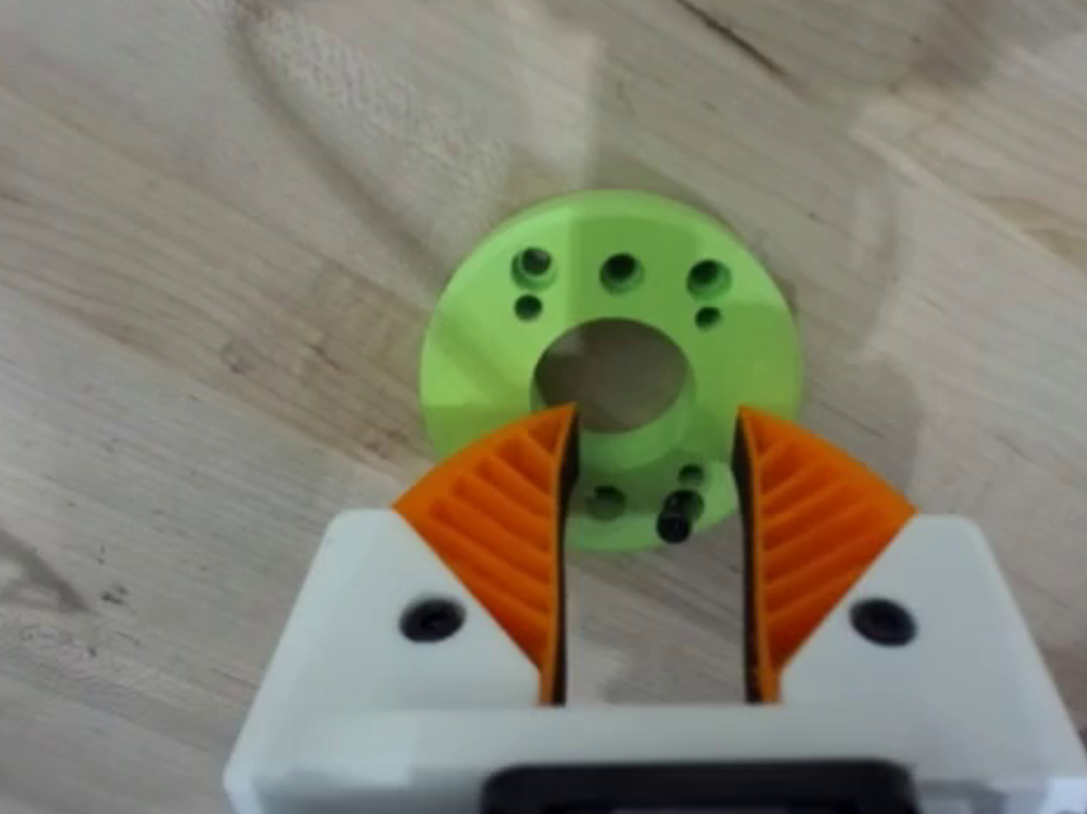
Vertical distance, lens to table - 0.192 metres.
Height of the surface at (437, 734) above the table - 0.136 metres.
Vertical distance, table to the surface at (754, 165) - 0.000 metres.
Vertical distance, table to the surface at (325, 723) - 0.134 metres.
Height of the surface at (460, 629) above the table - 0.121 metres.
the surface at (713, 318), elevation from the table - 0.017 metres.
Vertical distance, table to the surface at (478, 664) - 0.126 metres.
